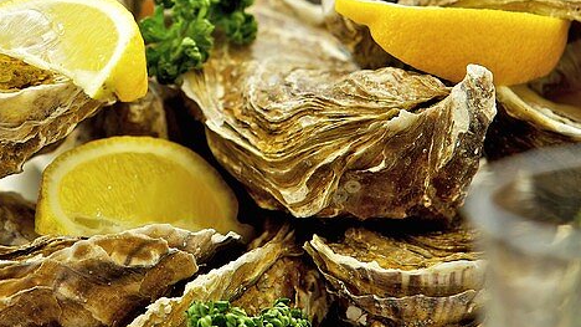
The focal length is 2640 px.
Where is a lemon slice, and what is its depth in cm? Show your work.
Position in the image: (462, 37)
Opposite edges: (334, 8), (561, 54)
Span in pixels = sqrt((561 - 334)**2 + (54 - 8)**2) = 232 px
True span ~ 5.7 cm
Distance from the camera = focal length * true span / span in pixels = 2640 * 5.7 / 232 = 64.9 cm
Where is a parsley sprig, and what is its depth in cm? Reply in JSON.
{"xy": [194, 4], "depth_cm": 66.7}
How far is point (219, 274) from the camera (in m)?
0.62
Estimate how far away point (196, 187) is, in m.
0.65
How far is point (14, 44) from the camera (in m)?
0.64
